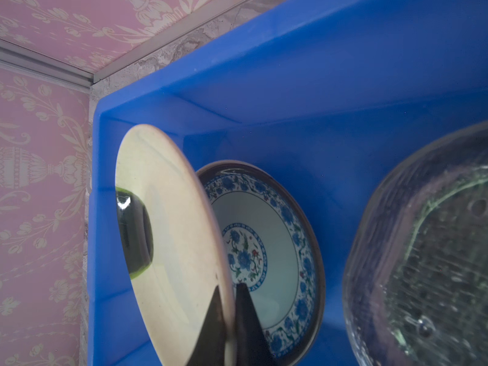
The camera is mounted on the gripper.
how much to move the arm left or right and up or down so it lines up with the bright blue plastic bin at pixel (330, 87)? 6 cm right / 8 cm up.
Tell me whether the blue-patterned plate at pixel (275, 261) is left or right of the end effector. Right.
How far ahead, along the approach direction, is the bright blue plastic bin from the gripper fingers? 6 cm.
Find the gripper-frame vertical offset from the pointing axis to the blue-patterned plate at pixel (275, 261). 4 cm down.
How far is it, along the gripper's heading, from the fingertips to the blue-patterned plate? 5 cm.
